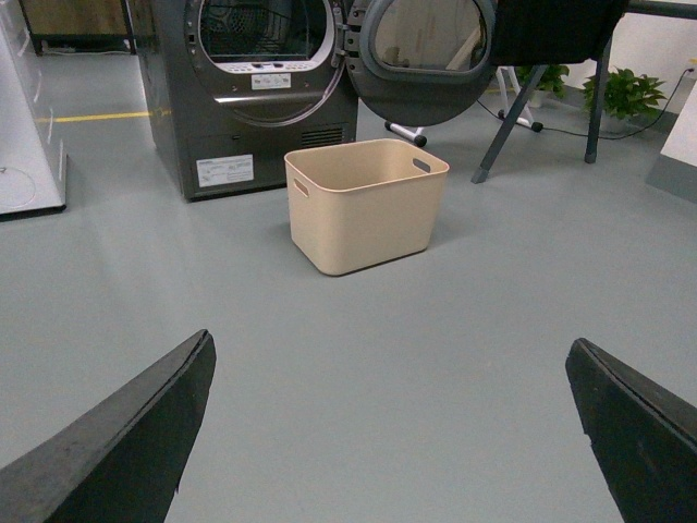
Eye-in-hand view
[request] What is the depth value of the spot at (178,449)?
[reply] 0.085m
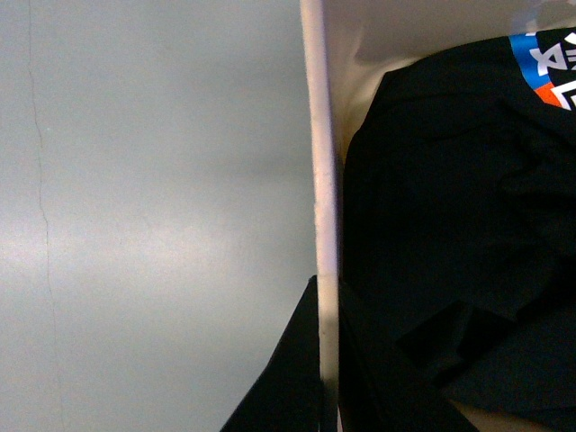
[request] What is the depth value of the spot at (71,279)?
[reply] 0.363m
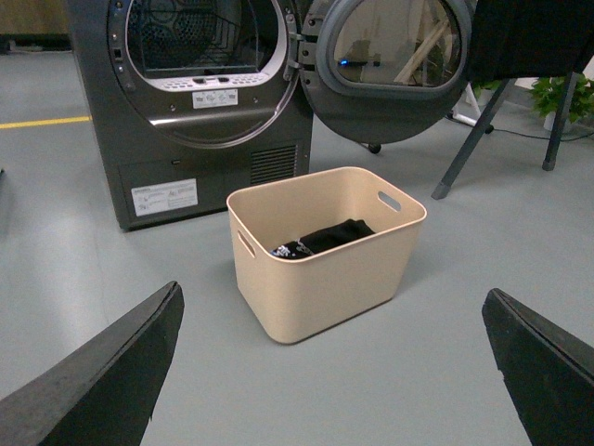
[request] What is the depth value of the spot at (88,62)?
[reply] 0.831m
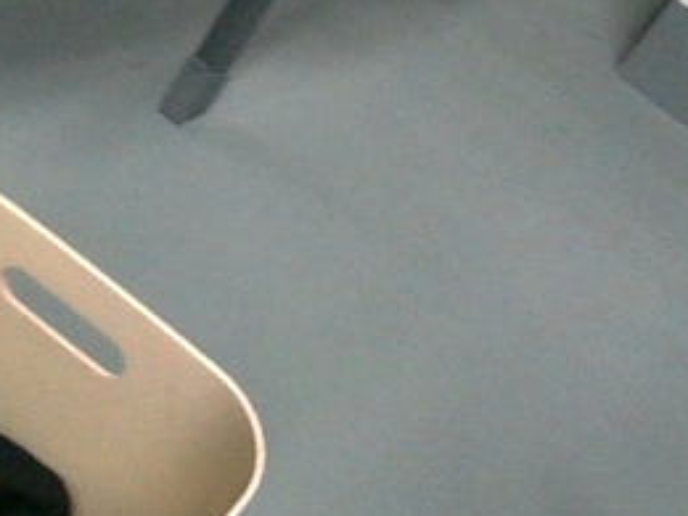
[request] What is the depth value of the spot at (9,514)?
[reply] 0.514m
